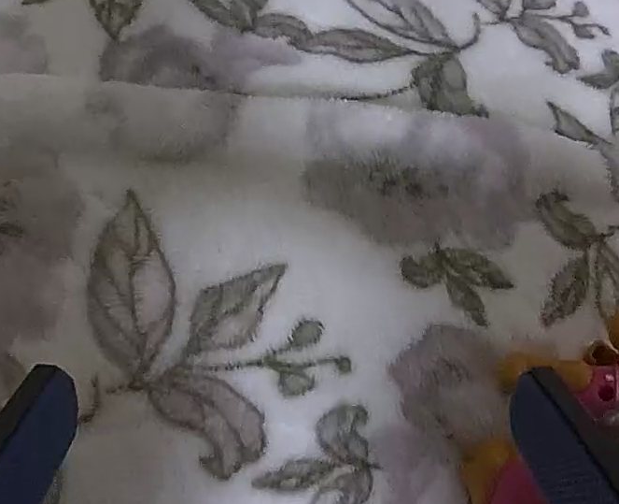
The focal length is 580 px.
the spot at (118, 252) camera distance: 155 millimeters
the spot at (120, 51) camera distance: 173 millimeters
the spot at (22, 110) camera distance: 155 millimeters
